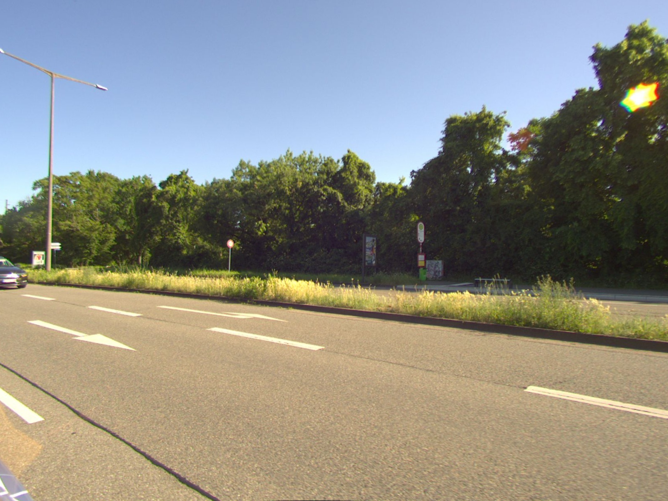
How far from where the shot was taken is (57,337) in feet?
29.7

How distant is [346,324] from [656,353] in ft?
19.5

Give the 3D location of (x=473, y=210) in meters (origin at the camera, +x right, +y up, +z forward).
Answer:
(9.49, 2.64, 28.78)

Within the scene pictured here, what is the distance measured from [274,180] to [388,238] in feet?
43.9

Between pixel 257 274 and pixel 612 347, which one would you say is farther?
pixel 257 274

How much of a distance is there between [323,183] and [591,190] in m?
21.3

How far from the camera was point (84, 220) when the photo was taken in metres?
66.2

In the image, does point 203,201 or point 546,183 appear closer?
point 546,183

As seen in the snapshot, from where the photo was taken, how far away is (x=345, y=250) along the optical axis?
3733 centimetres

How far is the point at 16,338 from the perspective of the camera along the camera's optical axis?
345 inches

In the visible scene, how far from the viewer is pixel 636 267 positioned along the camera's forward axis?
77.0ft

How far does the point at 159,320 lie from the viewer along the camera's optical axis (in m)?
11.4

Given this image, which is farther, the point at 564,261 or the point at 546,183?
the point at 546,183

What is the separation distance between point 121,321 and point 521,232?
23.4m

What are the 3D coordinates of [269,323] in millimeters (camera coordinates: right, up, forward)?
(-1717, -1859, 10885)

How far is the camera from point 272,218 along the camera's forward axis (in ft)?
115

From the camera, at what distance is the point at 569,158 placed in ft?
88.2

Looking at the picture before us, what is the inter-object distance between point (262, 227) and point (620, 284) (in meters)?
29.5

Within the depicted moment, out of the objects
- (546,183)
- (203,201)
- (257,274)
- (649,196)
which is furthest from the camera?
(203,201)

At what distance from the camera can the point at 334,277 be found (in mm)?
34824

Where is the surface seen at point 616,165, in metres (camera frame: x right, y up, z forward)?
(14.63, 4.31, 22.26)

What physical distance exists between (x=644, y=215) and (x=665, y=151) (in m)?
3.40

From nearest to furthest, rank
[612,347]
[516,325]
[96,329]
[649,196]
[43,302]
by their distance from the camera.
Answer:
[612,347]
[516,325]
[96,329]
[43,302]
[649,196]
